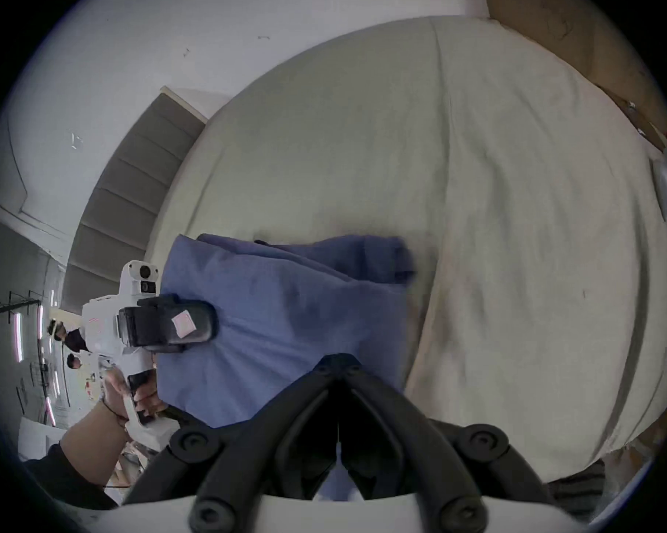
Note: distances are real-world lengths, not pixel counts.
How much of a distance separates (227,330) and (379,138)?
236 millimetres

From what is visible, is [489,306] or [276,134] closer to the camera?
[489,306]

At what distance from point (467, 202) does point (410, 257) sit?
0.218ft

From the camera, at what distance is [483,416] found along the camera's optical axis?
9.4 centimetres

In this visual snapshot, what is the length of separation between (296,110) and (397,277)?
1.139 ft

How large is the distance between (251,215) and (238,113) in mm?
501

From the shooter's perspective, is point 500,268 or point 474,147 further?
point 474,147

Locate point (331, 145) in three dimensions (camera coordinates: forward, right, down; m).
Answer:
(0.225, -0.003, -0.146)

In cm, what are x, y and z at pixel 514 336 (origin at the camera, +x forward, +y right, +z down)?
(10.0, 12.1, 4.6)

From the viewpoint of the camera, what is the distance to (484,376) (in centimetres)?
10.3

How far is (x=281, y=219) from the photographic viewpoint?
8.79 inches

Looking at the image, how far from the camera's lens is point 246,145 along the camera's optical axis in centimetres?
34.5

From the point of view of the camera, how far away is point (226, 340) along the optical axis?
0.14 m

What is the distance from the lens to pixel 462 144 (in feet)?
0.50

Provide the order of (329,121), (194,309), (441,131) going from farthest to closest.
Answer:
1. (329,121)
2. (441,131)
3. (194,309)

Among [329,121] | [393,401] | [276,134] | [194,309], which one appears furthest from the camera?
[276,134]

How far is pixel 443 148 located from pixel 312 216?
0.475 ft

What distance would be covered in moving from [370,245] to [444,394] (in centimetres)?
12.3

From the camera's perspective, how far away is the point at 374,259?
0.496 feet

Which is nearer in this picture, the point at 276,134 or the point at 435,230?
the point at 435,230

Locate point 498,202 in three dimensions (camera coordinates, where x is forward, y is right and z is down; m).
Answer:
(0.126, 0.129, -0.051)

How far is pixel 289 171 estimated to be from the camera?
0.807 feet

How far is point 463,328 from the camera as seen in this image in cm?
12.0
